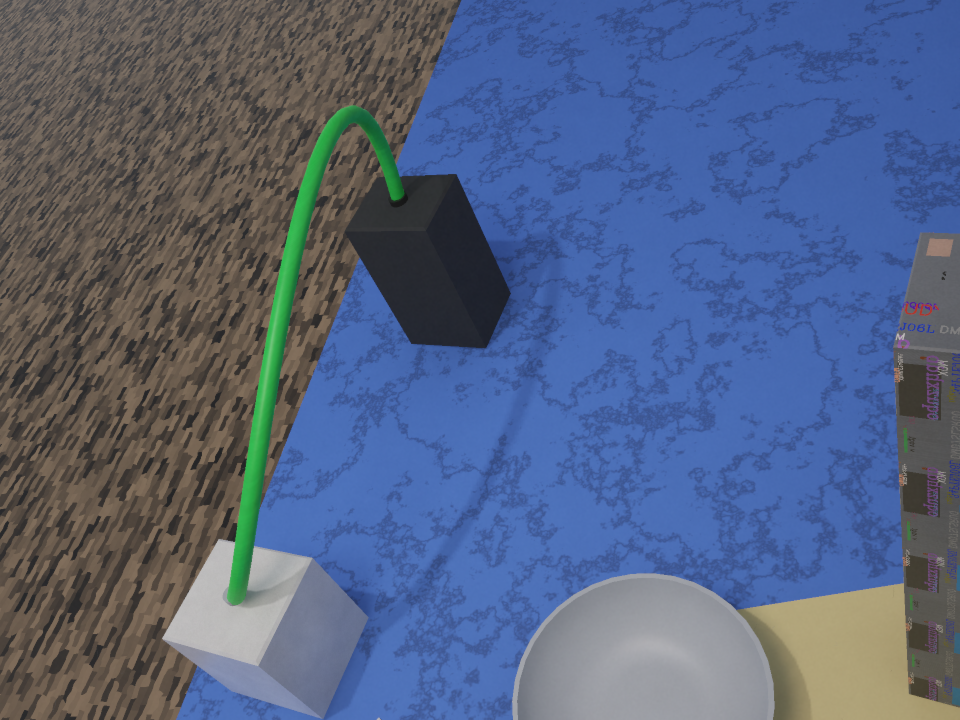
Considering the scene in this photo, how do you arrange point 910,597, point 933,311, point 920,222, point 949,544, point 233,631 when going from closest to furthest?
1. point 933,311
2. point 949,544
3. point 910,597
4. point 233,631
5. point 920,222

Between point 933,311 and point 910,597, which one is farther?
point 910,597

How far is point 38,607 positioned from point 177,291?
930 millimetres

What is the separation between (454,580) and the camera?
651 millimetres

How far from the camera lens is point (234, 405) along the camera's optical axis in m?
2.150

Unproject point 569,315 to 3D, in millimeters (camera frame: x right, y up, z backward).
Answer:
(75, 37, -782)

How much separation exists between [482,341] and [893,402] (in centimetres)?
32.0

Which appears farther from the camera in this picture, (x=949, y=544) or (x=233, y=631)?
(x=233, y=631)

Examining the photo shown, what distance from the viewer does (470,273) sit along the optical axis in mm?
757

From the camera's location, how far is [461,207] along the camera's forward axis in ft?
2.422

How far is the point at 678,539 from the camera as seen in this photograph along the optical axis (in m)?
0.613

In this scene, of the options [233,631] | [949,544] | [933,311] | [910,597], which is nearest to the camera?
[933,311]

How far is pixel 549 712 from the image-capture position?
0.548 m

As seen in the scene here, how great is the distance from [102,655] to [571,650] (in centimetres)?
151.4

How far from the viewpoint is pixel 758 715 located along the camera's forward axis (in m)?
0.501

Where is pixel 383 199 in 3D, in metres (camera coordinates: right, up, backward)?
(-0.076, 0.127, -0.737)

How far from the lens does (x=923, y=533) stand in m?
0.378

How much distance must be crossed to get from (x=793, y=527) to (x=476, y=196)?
48.4 centimetres

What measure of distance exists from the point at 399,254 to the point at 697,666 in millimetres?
372

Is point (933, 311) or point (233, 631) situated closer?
point (933, 311)

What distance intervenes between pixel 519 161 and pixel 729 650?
1.858ft

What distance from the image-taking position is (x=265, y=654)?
0.560m

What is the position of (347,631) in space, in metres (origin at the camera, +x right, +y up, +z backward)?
(-0.090, -0.184, -0.632)
